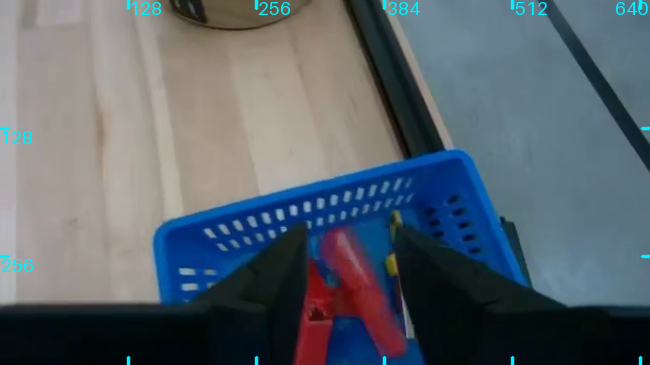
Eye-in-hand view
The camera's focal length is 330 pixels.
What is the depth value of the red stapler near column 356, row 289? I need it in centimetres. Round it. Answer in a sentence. The red stapler near column 356, row 289 sits 18 cm from the camera.
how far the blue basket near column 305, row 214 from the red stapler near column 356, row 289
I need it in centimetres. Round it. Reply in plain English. Straight-line distance, the blue basket near column 305, row 214 to the red stapler near column 356, row 289: 5 cm.
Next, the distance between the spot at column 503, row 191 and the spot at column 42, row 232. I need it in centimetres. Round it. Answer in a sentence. A straight line from the spot at column 503, row 191 to the spot at column 42, row 232 would be 117 cm long.
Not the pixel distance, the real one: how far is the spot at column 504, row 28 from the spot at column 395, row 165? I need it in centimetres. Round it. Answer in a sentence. The actual distance between the spot at column 504, row 28 and the spot at column 395, row 165 is close to 148 cm.
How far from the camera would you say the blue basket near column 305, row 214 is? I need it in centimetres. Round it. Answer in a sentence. The picture puts the blue basket near column 305, row 214 at a depth of 17 cm.
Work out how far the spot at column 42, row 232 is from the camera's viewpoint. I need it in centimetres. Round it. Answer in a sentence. The camera is separated from the spot at column 42, row 232 by 19 cm.
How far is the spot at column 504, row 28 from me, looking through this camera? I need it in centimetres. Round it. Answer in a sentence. The distance from the camera to the spot at column 504, row 28 is 131 cm.
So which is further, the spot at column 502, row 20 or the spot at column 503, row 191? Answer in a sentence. Of the spot at column 502, row 20 and the spot at column 503, row 191, the one farther from the camera is the spot at column 502, row 20.
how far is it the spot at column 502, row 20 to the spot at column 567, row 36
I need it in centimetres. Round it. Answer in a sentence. The real-world distance between the spot at column 502, row 20 and the spot at column 567, row 36 is approximately 27 cm.
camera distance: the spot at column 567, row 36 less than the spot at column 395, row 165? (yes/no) No.
